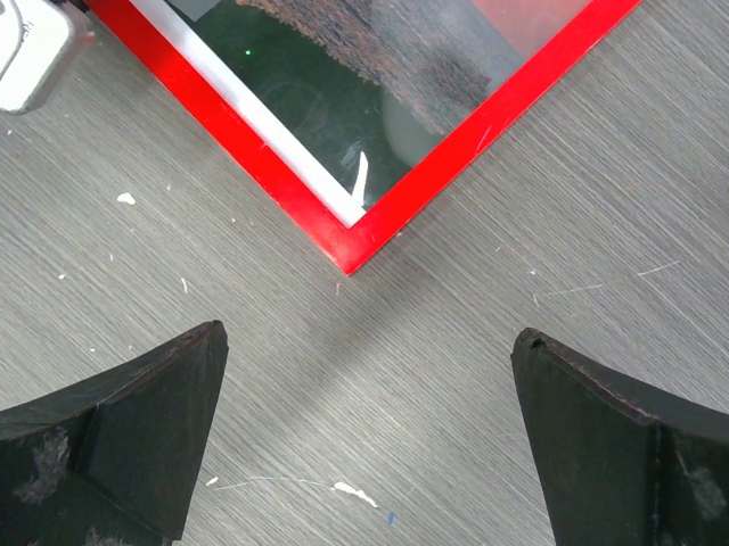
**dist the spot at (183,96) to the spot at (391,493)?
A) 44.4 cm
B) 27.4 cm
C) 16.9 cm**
B

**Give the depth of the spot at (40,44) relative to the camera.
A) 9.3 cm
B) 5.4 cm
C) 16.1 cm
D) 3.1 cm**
C

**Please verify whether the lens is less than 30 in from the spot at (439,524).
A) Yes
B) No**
A

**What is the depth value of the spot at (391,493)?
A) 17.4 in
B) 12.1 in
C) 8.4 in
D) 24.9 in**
B

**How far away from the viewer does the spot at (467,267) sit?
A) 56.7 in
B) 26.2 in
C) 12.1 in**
C

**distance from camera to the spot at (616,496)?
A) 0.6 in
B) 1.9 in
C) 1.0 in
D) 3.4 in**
D

